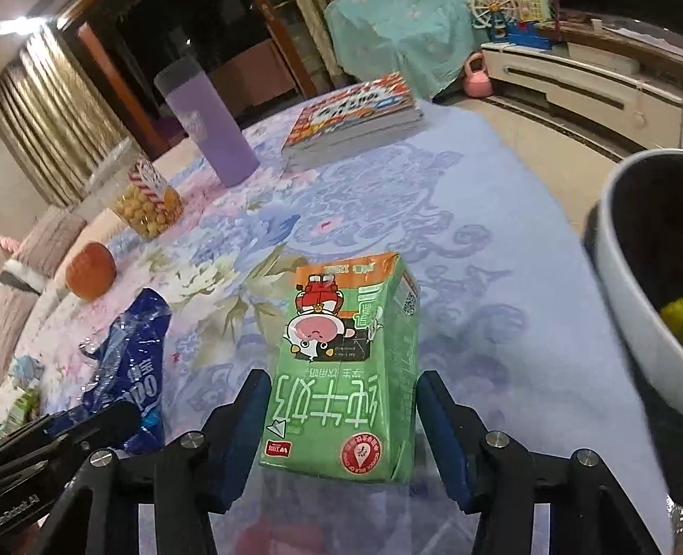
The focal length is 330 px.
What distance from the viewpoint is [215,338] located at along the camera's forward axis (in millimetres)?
218

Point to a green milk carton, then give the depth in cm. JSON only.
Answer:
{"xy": [346, 369], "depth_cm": 9.9}

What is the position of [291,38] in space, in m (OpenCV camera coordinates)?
(-0.404, -1.943, 2.120)

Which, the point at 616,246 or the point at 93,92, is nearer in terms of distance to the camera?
the point at 616,246

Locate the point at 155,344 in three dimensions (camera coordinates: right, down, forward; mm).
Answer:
(-111, 39, 169)

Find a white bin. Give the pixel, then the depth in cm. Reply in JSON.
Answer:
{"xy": [622, 278], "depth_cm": 10.1}

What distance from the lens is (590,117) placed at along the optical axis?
91.1 centimetres

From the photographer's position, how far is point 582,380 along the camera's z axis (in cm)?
10.1

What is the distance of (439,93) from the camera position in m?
1.559

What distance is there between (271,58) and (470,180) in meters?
3.763

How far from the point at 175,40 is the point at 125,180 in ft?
11.474

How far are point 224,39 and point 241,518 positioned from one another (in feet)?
12.662

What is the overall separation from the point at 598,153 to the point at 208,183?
51.08 inches

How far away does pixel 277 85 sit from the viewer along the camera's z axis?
3.219 meters

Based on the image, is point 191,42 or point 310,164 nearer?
point 310,164

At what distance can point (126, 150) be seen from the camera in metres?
0.375

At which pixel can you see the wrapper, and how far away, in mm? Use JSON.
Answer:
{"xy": [133, 369], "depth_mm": 151}

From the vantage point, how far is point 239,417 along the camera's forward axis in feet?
0.274

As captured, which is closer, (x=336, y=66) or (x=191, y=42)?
(x=336, y=66)

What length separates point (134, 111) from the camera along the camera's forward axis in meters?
2.098
